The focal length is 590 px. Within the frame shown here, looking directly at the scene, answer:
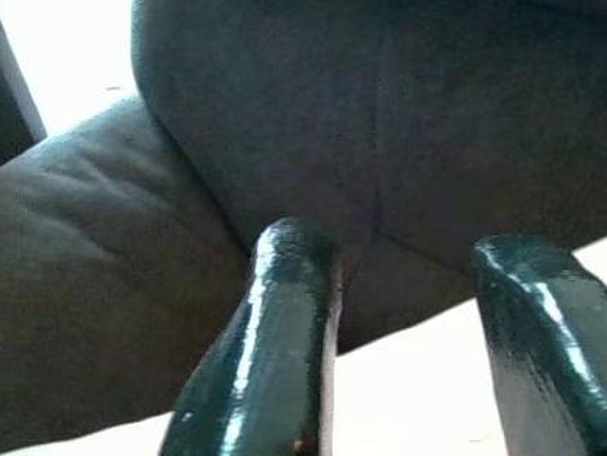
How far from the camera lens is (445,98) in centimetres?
39.3

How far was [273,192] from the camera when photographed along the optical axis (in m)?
0.48

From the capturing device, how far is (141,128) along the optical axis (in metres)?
0.57

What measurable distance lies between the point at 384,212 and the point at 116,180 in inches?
9.37

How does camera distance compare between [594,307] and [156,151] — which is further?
[156,151]

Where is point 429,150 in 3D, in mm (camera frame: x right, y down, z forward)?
(89, -55, 408)

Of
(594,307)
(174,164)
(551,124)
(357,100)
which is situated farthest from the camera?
(174,164)

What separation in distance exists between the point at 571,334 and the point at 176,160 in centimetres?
49.4

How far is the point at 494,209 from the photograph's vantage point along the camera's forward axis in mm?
401

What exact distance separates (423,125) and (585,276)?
0.34 meters

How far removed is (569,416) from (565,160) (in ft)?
1.14

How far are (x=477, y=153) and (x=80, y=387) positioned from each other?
323 mm

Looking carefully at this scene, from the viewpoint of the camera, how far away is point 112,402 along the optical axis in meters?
0.44

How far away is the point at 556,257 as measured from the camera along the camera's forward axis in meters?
0.08

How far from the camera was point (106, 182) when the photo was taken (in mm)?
516

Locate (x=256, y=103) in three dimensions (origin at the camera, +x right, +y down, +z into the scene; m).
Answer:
(-0.036, -0.097, 0.458)

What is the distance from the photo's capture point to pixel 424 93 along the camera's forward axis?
1.306ft

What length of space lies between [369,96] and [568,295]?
362 millimetres

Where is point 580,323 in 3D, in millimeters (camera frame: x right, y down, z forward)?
(31, 11, 65)

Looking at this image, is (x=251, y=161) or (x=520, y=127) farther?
(x=251, y=161)

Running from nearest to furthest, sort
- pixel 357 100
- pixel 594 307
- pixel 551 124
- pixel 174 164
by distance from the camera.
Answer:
1. pixel 594 307
2. pixel 551 124
3. pixel 357 100
4. pixel 174 164

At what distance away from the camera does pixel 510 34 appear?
0.37m
